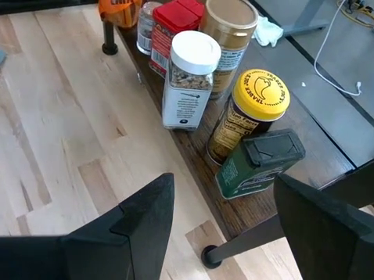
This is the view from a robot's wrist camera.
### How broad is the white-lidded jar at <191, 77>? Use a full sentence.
The white-lidded jar at <191, 77> measures 4.1 centimetres across.

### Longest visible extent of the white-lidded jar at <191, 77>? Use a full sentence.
From one end to the other, the white-lidded jar at <191, 77> is roughly 10.5 centimetres.

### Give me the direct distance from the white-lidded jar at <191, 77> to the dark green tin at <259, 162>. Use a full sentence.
The direct distance between the white-lidded jar at <191, 77> and the dark green tin at <259, 162> works out to 9.6 centimetres.

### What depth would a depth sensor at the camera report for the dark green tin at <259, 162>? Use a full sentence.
The distance from the camera to the dark green tin at <259, 162> is 20.7 centimetres.

